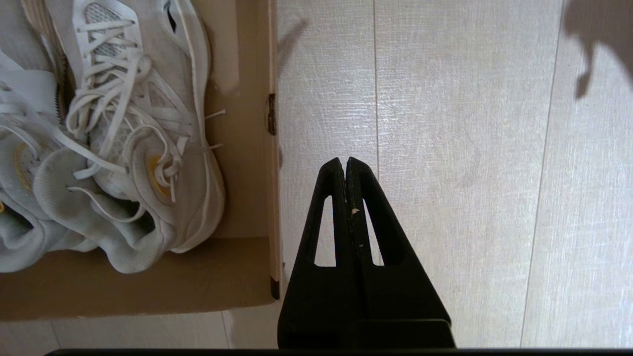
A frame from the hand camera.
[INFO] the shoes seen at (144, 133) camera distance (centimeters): 24.6
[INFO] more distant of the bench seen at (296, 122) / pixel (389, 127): Not in view
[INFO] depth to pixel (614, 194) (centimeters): 39.3
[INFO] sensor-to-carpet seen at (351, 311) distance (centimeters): Carpet not found
